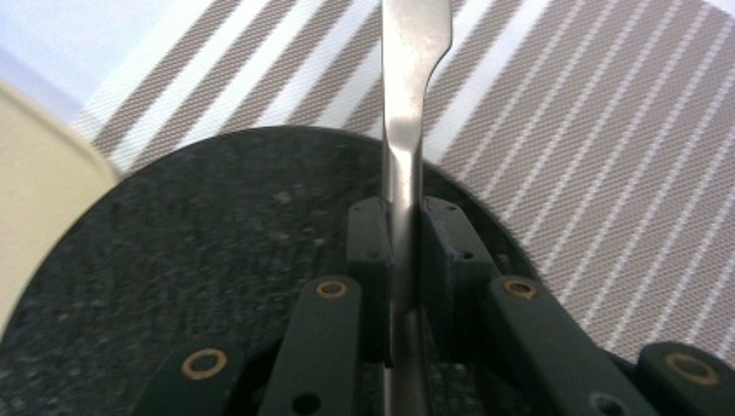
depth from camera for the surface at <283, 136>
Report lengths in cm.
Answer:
In camera coordinates, the surface at <283, 136> has a depth of 14.7cm.
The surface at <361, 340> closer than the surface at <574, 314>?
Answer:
Yes.
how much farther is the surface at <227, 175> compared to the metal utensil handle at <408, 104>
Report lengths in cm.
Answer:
Measured from the camera, the surface at <227, 175> sits behind the metal utensil handle at <408, 104> by 3.9cm.
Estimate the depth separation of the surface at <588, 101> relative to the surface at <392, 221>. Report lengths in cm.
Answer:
The range offset of the surface at <588, 101> beyond the surface at <392, 221> is 6.9cm.
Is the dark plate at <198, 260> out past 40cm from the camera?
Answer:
No.
